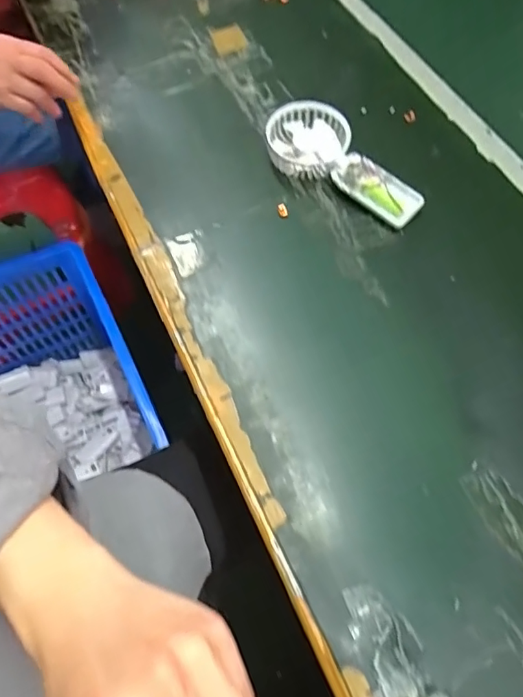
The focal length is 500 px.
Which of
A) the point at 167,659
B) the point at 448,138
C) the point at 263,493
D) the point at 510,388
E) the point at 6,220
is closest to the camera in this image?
the point at 167,659

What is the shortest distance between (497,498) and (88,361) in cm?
94.1

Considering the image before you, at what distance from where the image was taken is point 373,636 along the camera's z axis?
0.359 metres

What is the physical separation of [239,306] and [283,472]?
183 millimetres

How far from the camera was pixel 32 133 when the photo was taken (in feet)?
2.536

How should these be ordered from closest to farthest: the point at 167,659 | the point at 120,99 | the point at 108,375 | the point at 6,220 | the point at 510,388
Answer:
the point at 167,659, the point at 510,388, the point at 120,99, the point at 108,375, the point at 6,220

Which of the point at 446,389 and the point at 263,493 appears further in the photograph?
the point at 446,389

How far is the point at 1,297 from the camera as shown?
3.012 ft

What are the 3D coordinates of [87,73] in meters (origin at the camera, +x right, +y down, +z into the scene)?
(-0.220, -0.348, 0.635)

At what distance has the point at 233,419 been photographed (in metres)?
0.437

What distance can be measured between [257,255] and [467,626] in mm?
372

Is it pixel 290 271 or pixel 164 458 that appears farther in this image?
pixel 164 458

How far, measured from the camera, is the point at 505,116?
1247 millimetres

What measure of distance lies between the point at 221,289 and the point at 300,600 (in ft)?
0.974

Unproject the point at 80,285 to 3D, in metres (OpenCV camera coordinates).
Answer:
(-0.357, -0.125, 0.993)

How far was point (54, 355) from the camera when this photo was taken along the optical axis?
1.113m

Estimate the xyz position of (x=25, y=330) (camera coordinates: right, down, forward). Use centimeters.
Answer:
(-47.5, -3.7, 101.0)

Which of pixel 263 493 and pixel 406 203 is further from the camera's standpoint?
pixel 406 203

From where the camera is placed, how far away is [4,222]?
1.301 m

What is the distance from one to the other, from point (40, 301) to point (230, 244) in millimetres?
609

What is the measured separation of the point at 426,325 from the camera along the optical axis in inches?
19.43

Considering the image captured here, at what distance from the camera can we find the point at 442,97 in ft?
1.982

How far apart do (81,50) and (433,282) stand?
1.791 ft
